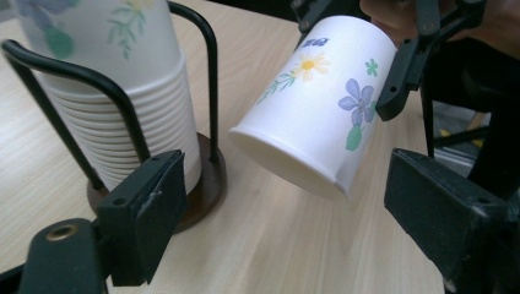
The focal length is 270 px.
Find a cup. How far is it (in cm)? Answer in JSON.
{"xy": [302, 132], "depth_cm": 10.8}
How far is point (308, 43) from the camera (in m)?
0.134
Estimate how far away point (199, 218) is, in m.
0.196
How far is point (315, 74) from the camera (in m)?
0.119
